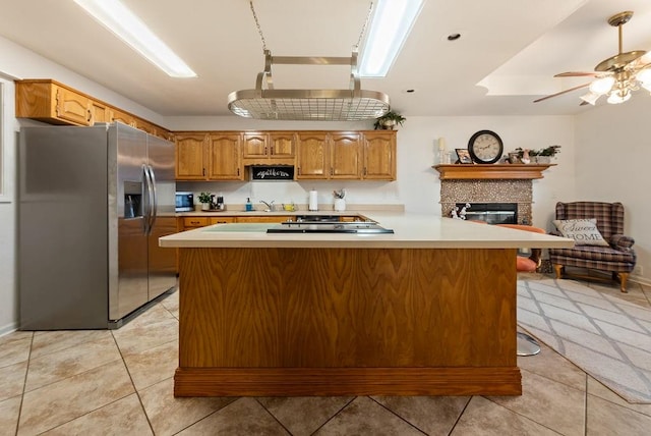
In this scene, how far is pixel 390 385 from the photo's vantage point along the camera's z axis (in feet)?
5.08

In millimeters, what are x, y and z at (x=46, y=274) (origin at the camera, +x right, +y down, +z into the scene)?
(-2316, 468, 2361)

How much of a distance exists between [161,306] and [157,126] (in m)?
2.38

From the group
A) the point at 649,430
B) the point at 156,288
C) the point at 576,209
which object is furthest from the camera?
the point at 576,209

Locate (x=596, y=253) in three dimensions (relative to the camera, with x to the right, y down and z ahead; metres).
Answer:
(3.27, 0.42, 3.44)

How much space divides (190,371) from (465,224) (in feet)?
6.37

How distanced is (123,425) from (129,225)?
1.67 metres

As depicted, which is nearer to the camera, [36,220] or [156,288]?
[36,220]

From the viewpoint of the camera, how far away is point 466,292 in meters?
1.52

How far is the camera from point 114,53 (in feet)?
8.30

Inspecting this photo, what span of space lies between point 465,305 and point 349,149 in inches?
118

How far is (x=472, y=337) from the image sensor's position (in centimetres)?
154

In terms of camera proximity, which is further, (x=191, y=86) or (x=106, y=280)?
(x=191, y=86)

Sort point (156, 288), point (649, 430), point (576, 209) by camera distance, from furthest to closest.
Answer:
point (576, 209)
point (156, 288)
point (649, 430)

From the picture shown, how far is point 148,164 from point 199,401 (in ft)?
7.26

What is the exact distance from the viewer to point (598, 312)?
106 inches

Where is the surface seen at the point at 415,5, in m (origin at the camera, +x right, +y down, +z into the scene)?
(0.62, -1.45, 1.95)

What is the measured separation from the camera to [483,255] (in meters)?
1.51

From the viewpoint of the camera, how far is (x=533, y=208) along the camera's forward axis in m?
4.45

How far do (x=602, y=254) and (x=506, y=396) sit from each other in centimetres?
303

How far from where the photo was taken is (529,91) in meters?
3.58

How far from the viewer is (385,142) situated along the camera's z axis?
4.13 metres
